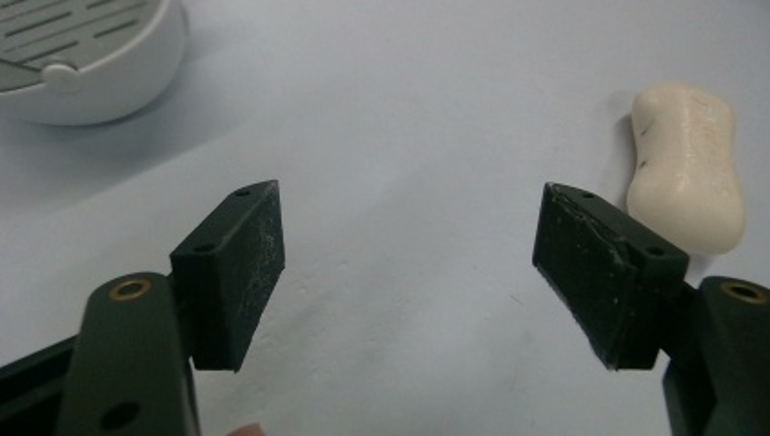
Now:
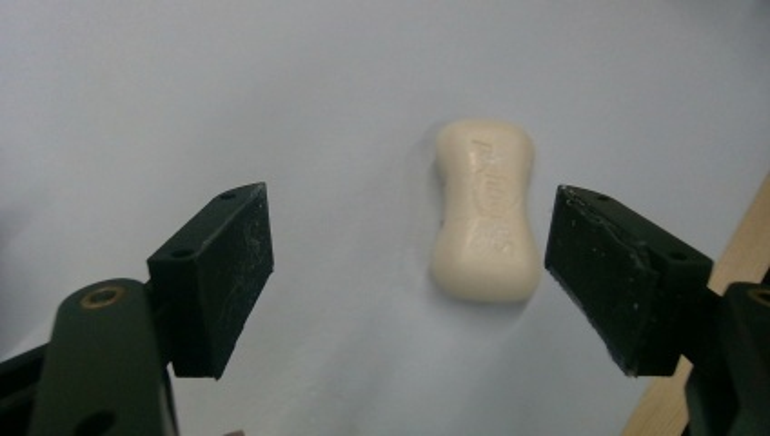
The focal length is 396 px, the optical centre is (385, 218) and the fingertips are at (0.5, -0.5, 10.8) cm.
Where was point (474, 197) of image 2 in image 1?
[691, 144]
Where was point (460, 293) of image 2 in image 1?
[668, 225]
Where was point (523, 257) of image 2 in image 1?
[738, 204]
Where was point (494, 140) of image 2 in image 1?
[710, 101]
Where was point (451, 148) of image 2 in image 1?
[665, 100]
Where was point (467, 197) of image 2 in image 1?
[684, 142]
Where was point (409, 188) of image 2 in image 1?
[596, 135]
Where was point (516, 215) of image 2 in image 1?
[731, 168]
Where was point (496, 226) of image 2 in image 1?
[715, 172]
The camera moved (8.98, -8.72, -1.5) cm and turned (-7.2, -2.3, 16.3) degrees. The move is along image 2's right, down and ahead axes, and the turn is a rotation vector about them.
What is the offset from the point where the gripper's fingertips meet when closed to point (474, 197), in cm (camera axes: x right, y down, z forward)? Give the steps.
Match in image 1: (691, 144)
Lens distortion: small
Without the rotation = (691, 144) rotated by (7.2, 2.3, -16.3) degrees = (689, -5)
Disparity in x = 689 - 474 = 215 px
Pixels from centre = 689 - 385 = 304 px
Depth = (focal length · move right - pixels from centre · move ahead) / disparity = (396 · 8.98 - 304 · (-1.5)) / 215 = (3556.08 - (-456)) / 215 = 4012.08 / 215 = 18.7 cm
Right of the camera = (x - centre x) · depth / focal length = (474 - 385) · 18.7 / 396 = 4.2 cm
Down from the camera = (y - centre y) · depth / focal length = (197 - 218) · 18.7 / 396 = -1.0 cm
Offset = (right, down, depth) - fingertips = (4.2, -1.0, 18.7) - (0.5, -0.5, 10.8) = (3.7, -0.5, 7.9) cm
Would the fingertips close on that exact spot? no
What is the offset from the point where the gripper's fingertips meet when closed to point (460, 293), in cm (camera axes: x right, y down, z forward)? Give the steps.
Match in image 1: (668, 225)
Lens distortion: small
Without the rotation = (668, 225) rotated by (7.2, 2.3, -16.3) degrees = (681, 89)
Disparity in x = 681 - 460 = 221 px
Pixels from centre = 681 - 385 = 296 px
Depth = (focal length · move right - pixels from centre · move ahead) / disparity = (396 · 8.98 - 296 · (-1.5)) / 221 = (3556.08 - (-444)) / 221 = 4000.08 / 221 = 18.1 cm
Right of the camera = (x - centre x) · depth / focal length = (460 - 385) · 18.1 / 396 = 3.4 cm
Down from the camera = (y - centre y) · depth / focal length = (293 - 218) · 18.1 / 396 = 3.4 cm
Offset = (right, down, depth) - fingertips = (3.4, 3.4, 18.1) - (0.5, -0.5, 10.8) = (2.9, 3.9, 7.3) cm
Would the fingertips close on that exact spot? no
